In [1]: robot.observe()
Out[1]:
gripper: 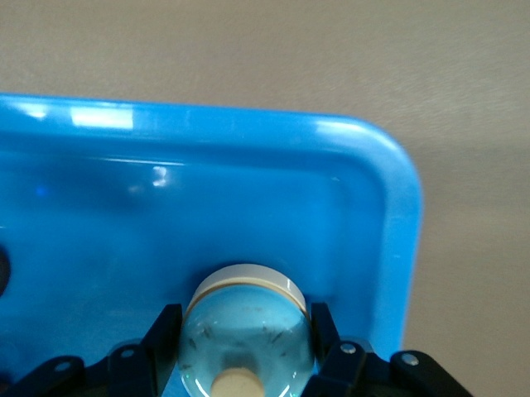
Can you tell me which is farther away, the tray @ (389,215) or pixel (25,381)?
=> tray @ (389,215)
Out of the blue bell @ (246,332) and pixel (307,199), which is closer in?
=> blue bell @ (246,332)
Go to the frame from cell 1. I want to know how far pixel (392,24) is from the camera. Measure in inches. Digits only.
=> 5.5
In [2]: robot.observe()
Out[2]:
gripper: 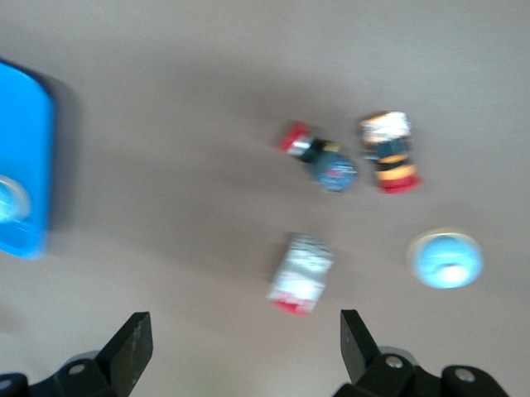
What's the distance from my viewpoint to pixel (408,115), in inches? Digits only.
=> 12.5
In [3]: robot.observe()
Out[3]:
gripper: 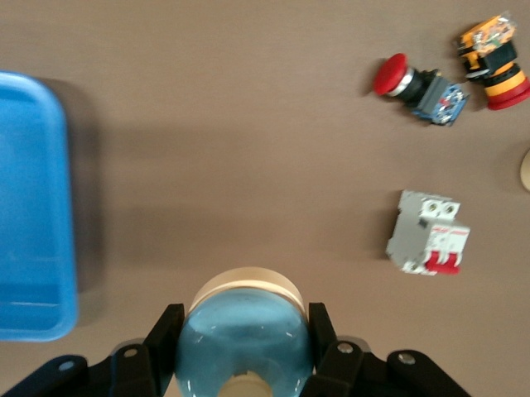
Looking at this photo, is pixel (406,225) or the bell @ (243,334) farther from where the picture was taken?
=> pixel (406,225)
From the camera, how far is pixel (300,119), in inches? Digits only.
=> 12.2
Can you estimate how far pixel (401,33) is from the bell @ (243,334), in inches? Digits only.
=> 11.7
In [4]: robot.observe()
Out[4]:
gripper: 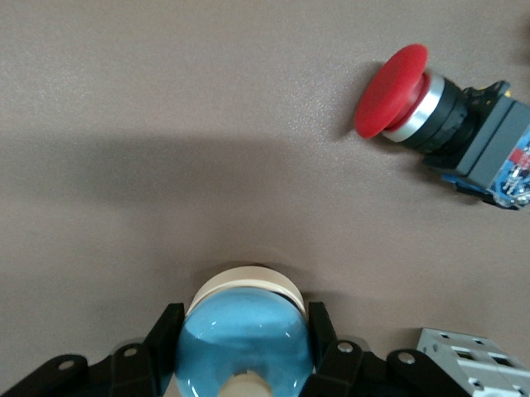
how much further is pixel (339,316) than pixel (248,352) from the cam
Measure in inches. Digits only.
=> 1.6
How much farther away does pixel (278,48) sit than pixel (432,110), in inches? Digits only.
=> 1.0
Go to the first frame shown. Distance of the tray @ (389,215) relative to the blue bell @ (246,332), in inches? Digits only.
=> 2.8
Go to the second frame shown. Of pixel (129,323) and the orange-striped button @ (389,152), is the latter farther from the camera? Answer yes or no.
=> Yes.
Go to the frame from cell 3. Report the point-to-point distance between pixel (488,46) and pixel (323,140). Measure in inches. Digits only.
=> 6.3
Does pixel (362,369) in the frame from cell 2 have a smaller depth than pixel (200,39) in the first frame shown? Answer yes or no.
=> Yes.
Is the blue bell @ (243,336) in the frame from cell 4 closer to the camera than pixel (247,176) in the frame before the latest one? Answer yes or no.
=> Yes.
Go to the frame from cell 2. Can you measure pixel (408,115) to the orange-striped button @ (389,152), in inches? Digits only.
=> 1.8
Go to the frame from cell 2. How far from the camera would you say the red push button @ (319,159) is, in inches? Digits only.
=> 12.8
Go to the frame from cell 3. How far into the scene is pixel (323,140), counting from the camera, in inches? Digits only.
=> 12.4
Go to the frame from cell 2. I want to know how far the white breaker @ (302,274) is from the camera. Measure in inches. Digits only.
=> 13.3
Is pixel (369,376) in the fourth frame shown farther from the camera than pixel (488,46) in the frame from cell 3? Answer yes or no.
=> No.
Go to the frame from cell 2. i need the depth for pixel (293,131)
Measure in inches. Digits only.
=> 13.6
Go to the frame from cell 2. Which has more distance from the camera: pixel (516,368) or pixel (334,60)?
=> pixel (516,368)
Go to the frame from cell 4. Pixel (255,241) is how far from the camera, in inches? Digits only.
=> 6.1
